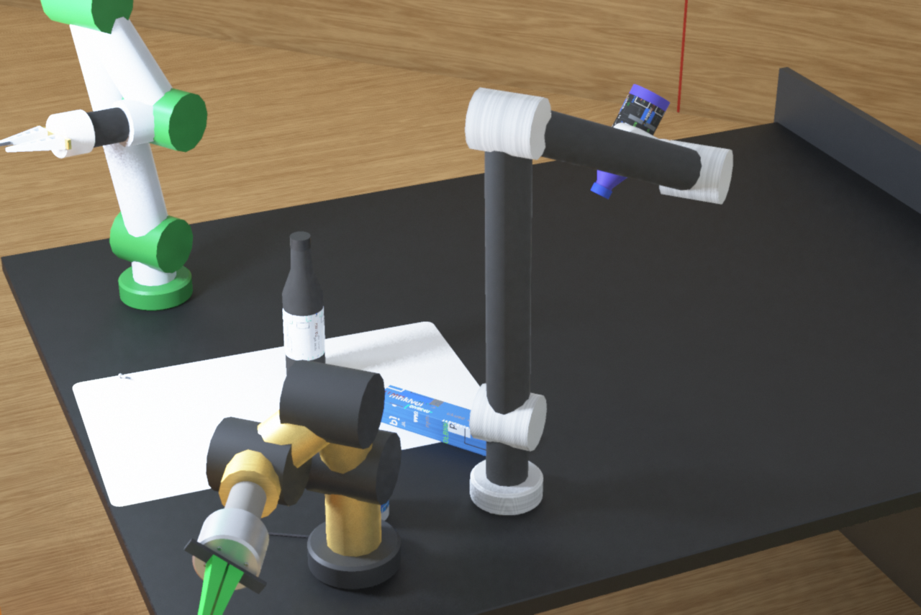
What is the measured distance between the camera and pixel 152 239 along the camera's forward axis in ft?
8.687

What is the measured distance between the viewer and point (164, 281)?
8.889ft

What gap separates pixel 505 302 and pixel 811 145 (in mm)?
1430

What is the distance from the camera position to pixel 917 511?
322.8cm

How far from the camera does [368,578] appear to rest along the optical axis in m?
2.073

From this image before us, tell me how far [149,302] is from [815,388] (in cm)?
105.4

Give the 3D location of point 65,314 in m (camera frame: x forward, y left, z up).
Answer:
(2.693, 0.634, -0.011)

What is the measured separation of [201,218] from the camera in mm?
4789

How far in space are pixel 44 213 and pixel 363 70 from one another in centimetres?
144.2

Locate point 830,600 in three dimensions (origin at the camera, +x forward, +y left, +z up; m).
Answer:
(3.296, -0.727, -0.575)

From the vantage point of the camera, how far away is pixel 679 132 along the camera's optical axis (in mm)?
5371

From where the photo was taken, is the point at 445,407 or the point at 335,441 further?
the point at 445,407

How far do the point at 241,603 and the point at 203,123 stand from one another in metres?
0.805

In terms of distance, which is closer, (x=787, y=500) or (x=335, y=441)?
(x=335, y=441)

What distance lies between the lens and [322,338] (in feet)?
8.181

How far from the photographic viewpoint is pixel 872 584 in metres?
3.341

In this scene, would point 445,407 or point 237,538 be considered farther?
point 445,407

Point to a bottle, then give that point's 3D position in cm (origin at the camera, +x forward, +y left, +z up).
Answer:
(303, 306), at (244.6, 22.9, 0.2)
